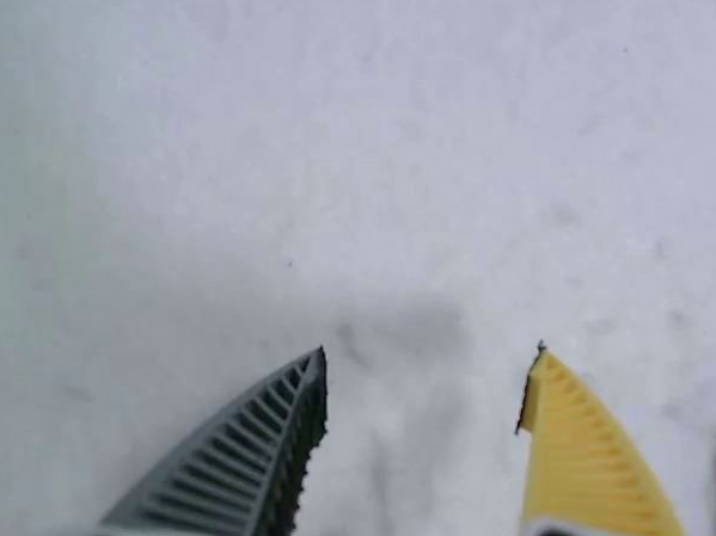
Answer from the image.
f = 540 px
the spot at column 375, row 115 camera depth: 146 mm
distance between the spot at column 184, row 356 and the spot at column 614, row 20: 146 mm
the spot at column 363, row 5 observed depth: 148 mm
